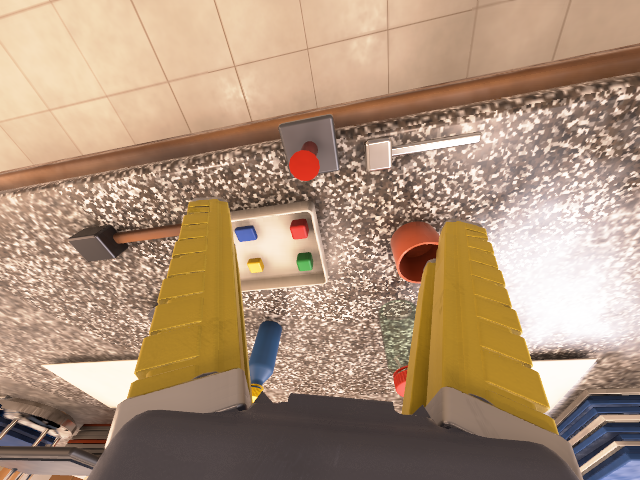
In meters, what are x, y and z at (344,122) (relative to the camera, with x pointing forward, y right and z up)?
(0.291, 0.031, 0.147)

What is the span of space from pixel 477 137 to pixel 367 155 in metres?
0.117

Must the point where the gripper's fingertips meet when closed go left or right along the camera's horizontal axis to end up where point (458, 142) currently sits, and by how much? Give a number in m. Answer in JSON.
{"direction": "right", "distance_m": 0.143}

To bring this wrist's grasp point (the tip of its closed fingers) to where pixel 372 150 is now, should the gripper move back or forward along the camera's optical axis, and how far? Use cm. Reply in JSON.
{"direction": "forward", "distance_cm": 11.1}

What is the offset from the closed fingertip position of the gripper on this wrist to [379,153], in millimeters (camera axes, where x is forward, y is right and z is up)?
(112, 58, 95)

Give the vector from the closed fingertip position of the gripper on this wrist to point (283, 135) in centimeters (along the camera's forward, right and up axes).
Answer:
(10.5, -4.8, 11.2)

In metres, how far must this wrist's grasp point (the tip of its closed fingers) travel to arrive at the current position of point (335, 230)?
0.190

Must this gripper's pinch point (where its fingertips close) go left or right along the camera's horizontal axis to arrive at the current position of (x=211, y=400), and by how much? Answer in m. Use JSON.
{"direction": "left", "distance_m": 0.031}

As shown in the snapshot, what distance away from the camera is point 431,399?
0.206 ft

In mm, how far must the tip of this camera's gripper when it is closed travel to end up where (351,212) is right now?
178

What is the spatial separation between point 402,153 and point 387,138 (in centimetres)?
2.7

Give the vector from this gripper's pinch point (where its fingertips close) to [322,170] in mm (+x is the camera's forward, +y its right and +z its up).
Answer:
(125, -5, 80)

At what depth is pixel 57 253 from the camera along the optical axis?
0.388 meters

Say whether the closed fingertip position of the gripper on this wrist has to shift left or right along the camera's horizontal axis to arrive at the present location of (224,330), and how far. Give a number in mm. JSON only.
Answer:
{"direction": "left", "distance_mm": 35}

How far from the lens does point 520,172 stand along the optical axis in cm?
27.6

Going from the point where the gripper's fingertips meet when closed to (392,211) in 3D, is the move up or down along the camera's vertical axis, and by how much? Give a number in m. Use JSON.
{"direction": "up", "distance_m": 0.037}

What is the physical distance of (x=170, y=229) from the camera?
0.332 meters

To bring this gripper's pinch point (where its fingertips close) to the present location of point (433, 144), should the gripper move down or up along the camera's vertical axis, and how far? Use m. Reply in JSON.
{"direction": "up", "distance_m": 0.104}

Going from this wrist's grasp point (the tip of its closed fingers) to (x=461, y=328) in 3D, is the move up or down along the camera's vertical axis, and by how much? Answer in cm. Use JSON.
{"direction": "down", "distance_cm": 2.9}
